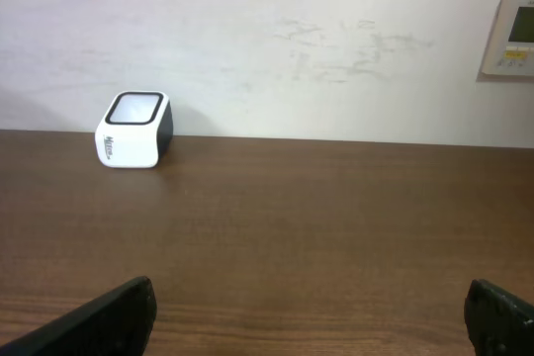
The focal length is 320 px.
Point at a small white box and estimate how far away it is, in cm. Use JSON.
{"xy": [134, 132], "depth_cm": 47.5}
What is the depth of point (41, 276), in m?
0.31
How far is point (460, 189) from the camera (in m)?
0.49
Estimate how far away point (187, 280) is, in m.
0.31
